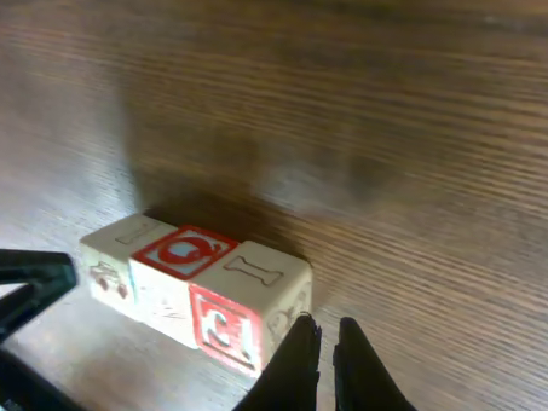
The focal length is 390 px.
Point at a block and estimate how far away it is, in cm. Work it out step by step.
Location: (114, 242)
Opposite edges: (101, 301), (136, 214)
Span in the image = √((136 - 101)² + (301 - 214)²) = 94 px
Actual span ≈ 3.8 cm
Distance from the camera = focal length × actual span / span in the image = 390 × 3.8 / 94 = 15.8 cm
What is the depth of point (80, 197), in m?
0.203
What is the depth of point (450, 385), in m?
0.129
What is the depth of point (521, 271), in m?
0.104
